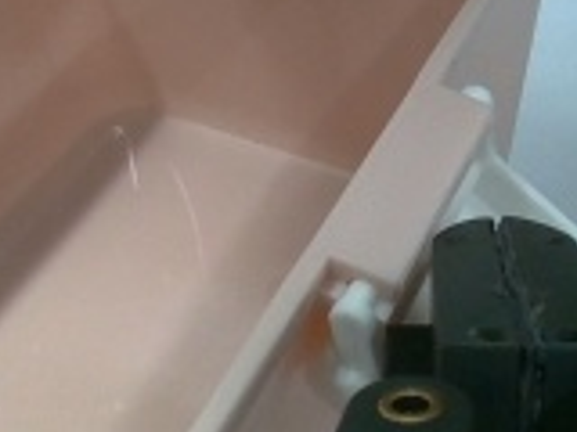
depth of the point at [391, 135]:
0.087 m.
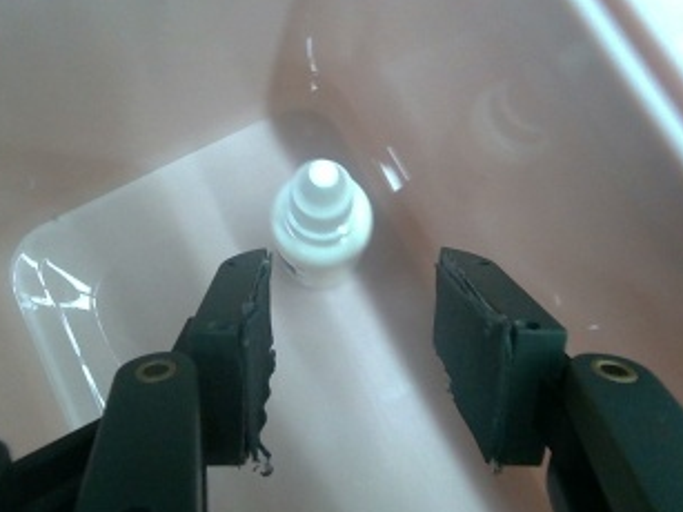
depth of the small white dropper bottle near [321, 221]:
0.124 m.
